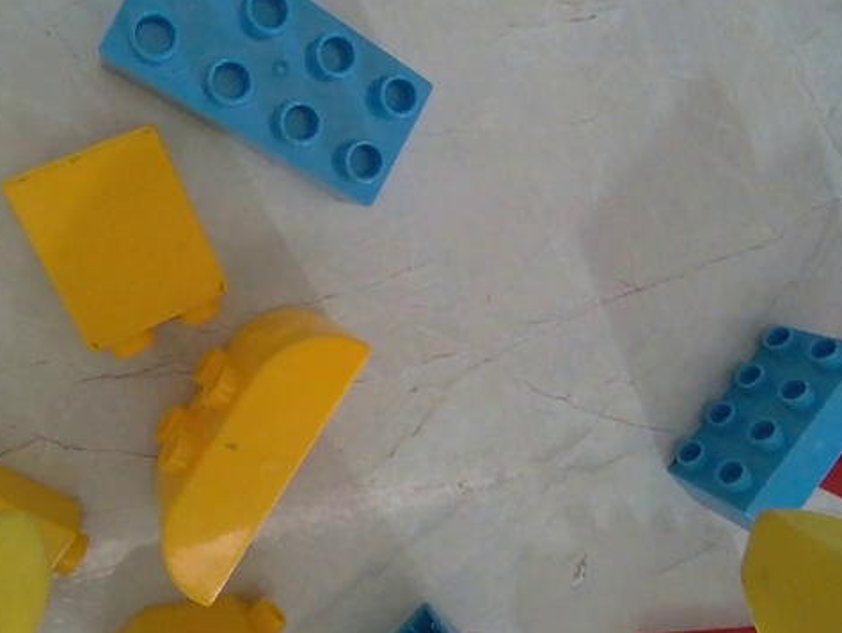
Operator: How far ahead along the tool axis is the long blue lego @ 800,400 from the TCP, in centimetres? Roughly is fine. Number only.
Robot: 10
Operator: am i left of the long blue lego @ 800,400
(Y/N)
Robot: Y.
